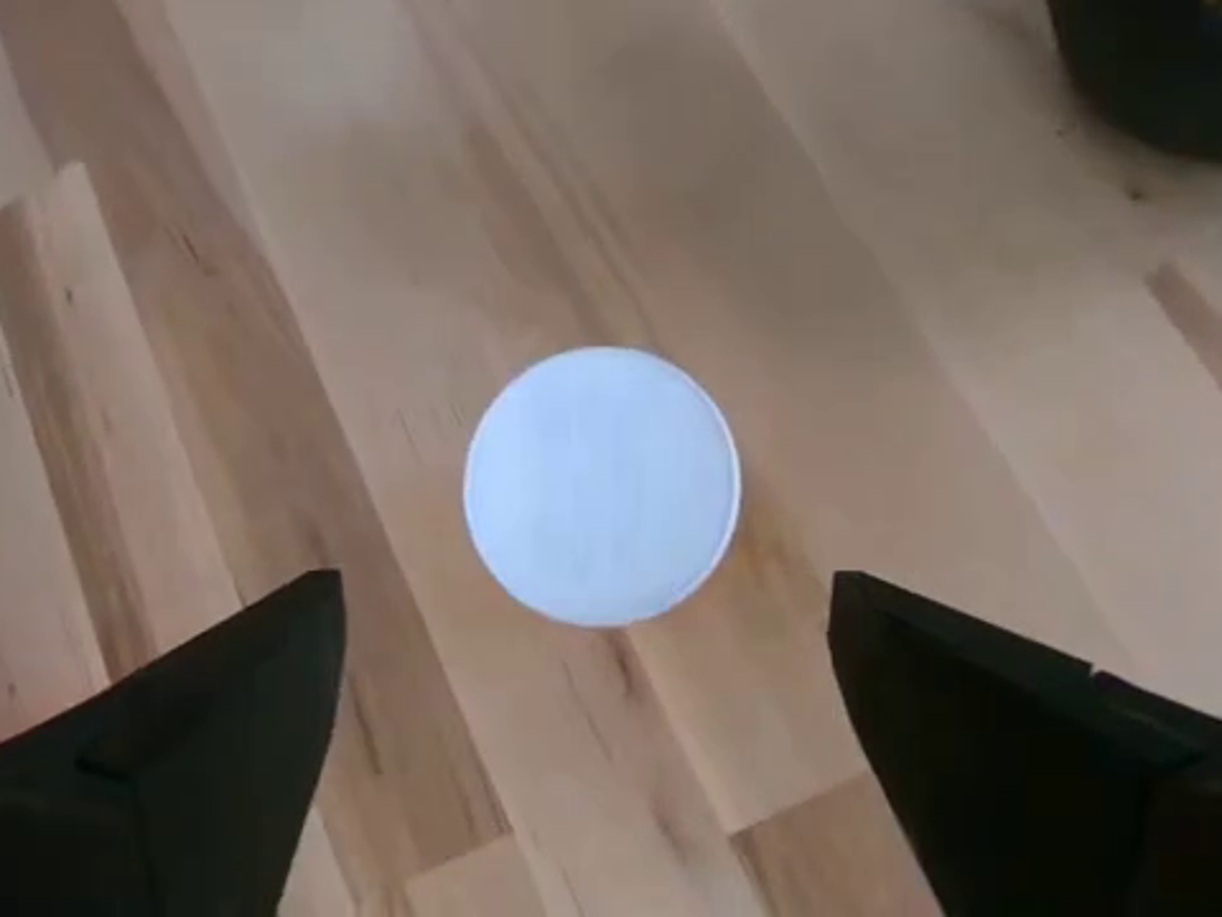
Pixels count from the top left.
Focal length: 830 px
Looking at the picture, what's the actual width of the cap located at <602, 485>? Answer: 44 millimetres
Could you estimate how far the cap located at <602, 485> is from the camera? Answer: 131 millimetres
